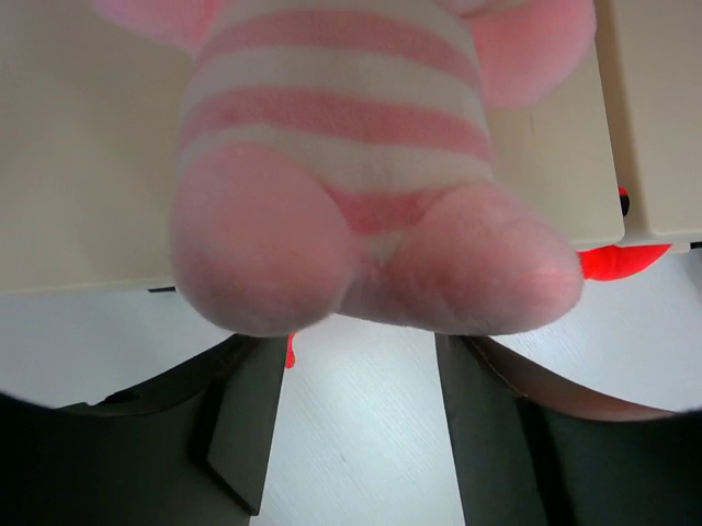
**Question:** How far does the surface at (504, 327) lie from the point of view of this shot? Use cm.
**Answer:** About 9.8 cm

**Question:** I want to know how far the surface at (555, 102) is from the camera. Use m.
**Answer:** About 0.164 m

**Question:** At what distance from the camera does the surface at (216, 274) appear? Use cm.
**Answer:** About 7.9 cm

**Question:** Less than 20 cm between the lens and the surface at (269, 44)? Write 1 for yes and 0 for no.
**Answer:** 1

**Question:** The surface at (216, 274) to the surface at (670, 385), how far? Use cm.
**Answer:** About 48.1 cm

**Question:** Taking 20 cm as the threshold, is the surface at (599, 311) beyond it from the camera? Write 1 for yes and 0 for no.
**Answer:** 1

